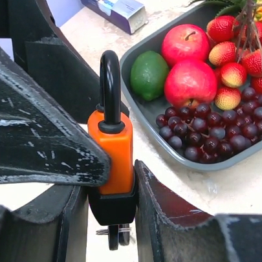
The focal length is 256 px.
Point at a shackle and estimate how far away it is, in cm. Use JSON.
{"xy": [110, 86], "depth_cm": 9.5}
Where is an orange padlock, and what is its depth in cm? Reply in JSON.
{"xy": [111, 147], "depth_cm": 10.0}
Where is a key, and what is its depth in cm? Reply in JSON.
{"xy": [116, 235], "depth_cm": 13.2}
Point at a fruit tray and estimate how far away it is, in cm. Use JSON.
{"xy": [213, 166], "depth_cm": 31.5}
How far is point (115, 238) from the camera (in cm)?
13.3
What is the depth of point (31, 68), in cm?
16.1
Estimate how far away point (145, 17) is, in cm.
52.5
